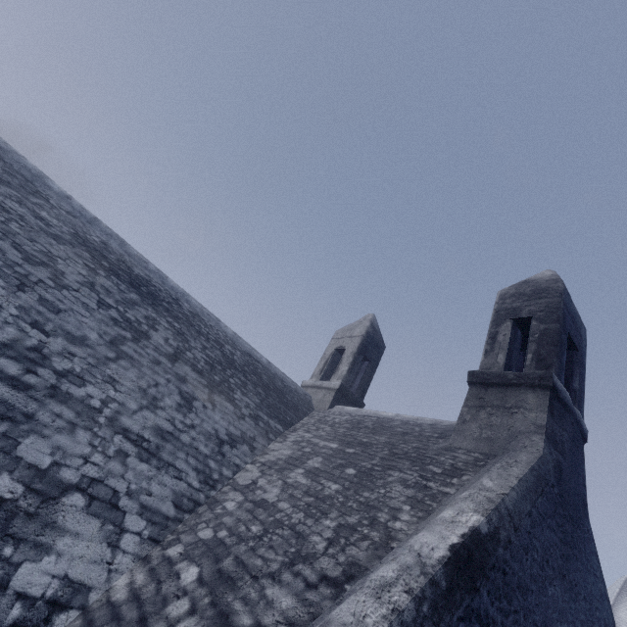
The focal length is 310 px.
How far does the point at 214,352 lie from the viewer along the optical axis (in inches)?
283

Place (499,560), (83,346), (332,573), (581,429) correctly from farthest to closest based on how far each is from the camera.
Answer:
(581,429) → (83,346) → (499,560) → (332,573)

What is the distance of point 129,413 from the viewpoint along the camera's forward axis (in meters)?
4.30

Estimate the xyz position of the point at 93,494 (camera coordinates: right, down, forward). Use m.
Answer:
(-2.33, 1.91, 3.31)

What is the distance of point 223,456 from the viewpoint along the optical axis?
17.0ft

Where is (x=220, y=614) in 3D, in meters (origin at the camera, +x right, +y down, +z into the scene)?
(-0.73, 2.37, 2.47)

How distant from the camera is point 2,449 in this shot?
296 centimetres

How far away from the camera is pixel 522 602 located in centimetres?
320

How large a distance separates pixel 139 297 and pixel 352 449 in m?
5.12

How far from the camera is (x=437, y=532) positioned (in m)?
2.84

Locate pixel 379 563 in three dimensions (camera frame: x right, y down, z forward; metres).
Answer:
(0.57, 2.14, 2.68)

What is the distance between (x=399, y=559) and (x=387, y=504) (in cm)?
123

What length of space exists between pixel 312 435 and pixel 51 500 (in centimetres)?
451

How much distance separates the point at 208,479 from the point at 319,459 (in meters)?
1.80

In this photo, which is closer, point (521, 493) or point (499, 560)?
point (499, 560)

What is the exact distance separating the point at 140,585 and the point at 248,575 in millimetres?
1010

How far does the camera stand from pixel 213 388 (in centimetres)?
616

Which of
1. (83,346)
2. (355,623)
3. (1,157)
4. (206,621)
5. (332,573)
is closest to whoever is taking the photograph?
(355,623)

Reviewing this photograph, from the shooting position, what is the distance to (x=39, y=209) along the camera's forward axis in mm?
5867

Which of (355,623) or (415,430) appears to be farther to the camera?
(415,430)

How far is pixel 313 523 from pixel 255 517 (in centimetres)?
75

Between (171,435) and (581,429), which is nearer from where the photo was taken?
(171,435)

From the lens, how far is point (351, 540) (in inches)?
125
